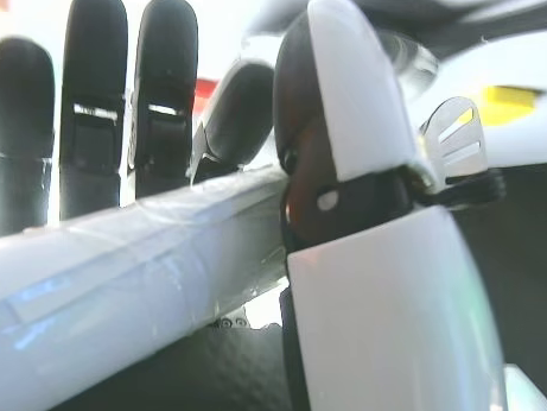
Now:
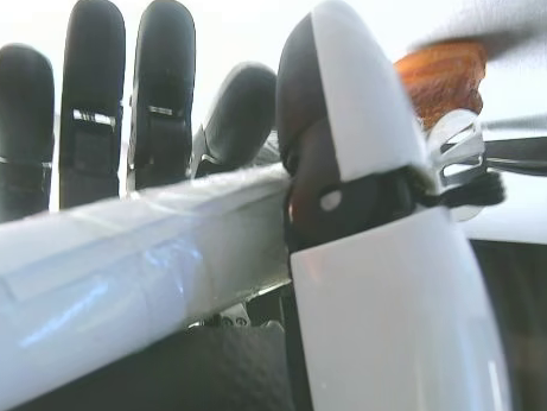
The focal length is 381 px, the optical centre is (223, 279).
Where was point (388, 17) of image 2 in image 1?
out of view
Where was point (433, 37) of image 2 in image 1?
out of view
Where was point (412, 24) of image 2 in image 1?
out of view
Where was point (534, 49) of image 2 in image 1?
out of view
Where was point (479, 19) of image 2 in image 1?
out of view
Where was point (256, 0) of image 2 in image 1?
out of view
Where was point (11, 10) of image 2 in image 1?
out of view
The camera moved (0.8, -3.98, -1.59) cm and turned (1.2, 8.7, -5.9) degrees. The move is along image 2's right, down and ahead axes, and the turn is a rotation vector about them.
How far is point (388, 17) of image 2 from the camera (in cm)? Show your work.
In image 1: out of view, so can't triangulate
Estimated depth ≈ 15.2 cm
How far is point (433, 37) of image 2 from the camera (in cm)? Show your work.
In image 1: out of view, so can't triangulate
Estimated depth ≈ 15.8 cm
